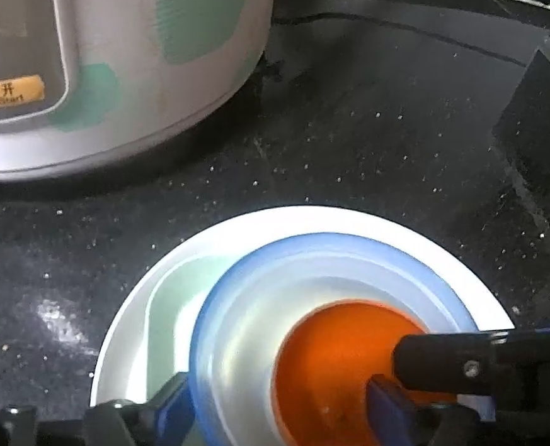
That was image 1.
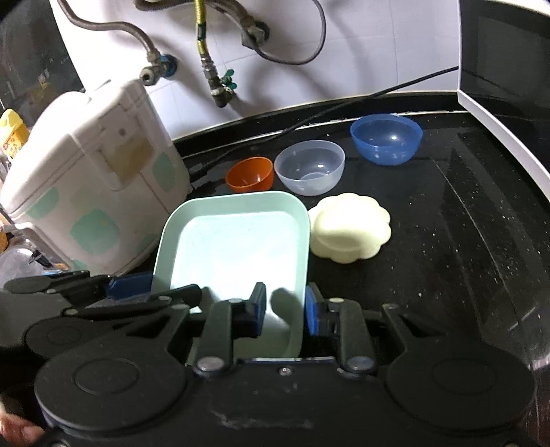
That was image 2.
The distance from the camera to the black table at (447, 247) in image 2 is 23.0 centimetres.
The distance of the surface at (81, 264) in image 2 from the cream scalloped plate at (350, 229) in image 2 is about 32.7 centimetres.
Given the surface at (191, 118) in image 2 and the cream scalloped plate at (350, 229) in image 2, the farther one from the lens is the surface at (191, 118) in image 2.
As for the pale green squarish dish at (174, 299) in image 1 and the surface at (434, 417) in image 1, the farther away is the pale green squarish dish at (174, 299) in image 1.
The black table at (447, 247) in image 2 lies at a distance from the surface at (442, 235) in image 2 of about 1.6 centimetres.
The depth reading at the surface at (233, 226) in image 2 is 20.0 centimetres.
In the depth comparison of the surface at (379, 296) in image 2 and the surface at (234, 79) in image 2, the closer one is the surface at (379, 296) in image 2.
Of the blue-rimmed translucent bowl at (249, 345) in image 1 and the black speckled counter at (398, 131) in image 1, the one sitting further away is the black speckled counter.
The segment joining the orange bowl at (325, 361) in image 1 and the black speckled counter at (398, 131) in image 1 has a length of 19.6 centimetres.
